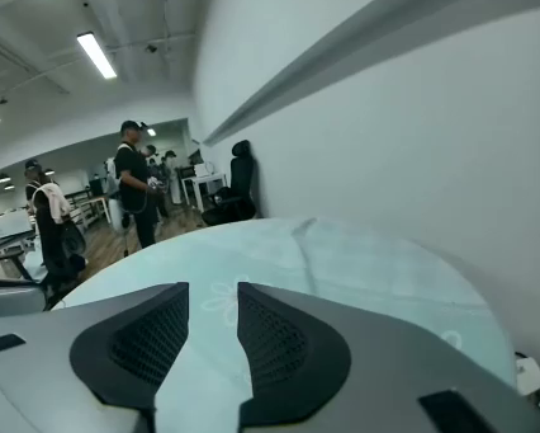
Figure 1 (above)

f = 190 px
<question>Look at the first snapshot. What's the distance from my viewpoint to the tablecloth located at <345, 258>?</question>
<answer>48.8 centimeters</answer>
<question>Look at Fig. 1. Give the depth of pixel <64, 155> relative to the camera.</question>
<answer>263.1 centimeters</answer>
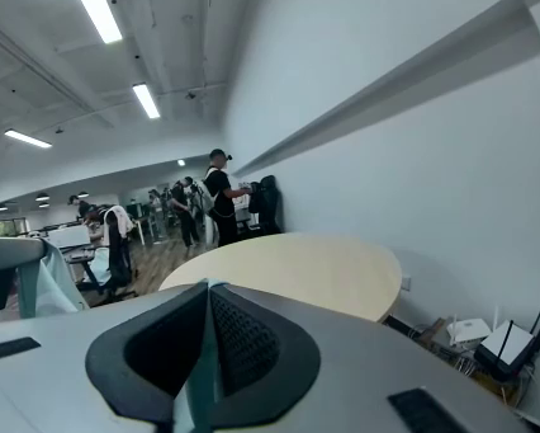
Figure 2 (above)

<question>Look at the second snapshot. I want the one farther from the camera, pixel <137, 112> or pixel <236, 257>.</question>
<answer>pixel <137, 112></answer>
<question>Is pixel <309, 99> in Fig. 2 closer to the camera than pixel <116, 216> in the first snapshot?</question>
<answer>yes</answer>
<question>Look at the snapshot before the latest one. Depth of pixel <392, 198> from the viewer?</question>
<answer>82.0 centimeters</answer>
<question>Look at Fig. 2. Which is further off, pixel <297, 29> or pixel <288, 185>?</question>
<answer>pixel <288, 185></answer>
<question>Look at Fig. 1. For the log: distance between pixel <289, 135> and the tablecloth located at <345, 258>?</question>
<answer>106.5 centimeters</answer>
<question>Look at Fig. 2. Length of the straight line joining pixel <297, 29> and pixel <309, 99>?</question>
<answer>53.4 centimeters</answer>
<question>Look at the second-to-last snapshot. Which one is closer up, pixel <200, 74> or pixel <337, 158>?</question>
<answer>pixel <337, 158></answer>
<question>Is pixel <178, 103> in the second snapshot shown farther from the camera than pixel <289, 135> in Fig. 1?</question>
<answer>yes</answer>
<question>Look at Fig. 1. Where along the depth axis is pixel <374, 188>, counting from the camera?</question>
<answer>88.6 centimeters</answer>
